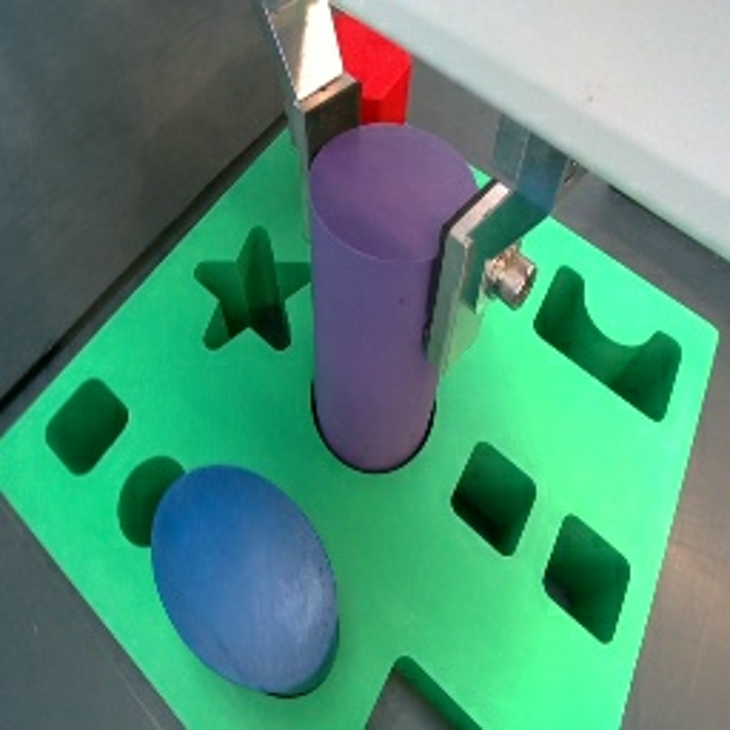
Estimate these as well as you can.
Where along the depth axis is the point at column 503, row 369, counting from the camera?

7.6 in.

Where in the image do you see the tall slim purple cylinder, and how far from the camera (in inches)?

column 380, row 286, 4.8 in

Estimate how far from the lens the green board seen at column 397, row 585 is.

6.2 in.

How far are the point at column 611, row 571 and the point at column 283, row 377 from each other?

5.6 in.

